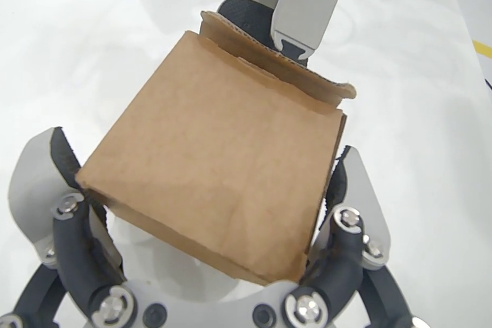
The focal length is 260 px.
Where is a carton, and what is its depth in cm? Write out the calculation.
Position in the image: (228, 128)
Endpoints: (134, 97), (323, 198)
Span in the image = sqrt((323 - 134)**2 + (198 - 97)**2) = 214 px
True span ~ 8.2 cm
Depth = focal length * true span / span in the image = 260 * 8.2 / 214 = 10.0 cm
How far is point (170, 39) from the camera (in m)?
0.22
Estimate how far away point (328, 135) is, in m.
0.11
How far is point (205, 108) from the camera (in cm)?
10.2
